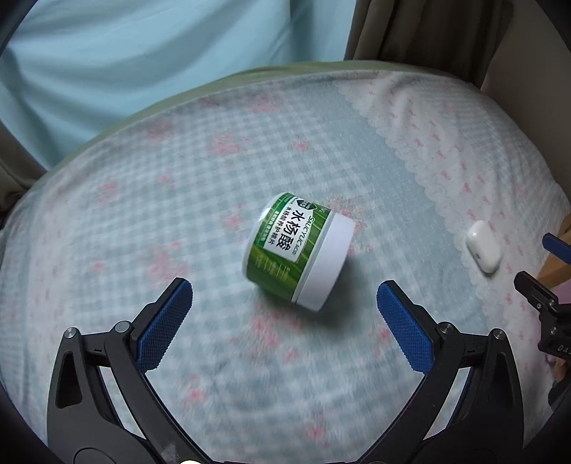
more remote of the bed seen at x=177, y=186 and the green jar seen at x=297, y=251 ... The bed
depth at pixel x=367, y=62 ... 395 millimetres
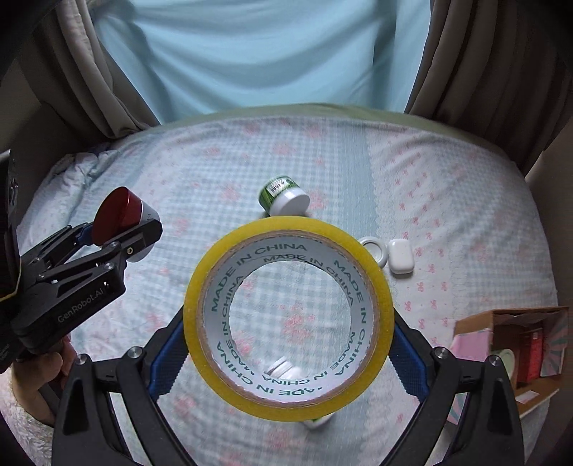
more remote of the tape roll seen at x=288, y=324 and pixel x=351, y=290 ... The tape roll seen at x=288, y=324
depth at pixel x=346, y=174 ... 412 millimetres
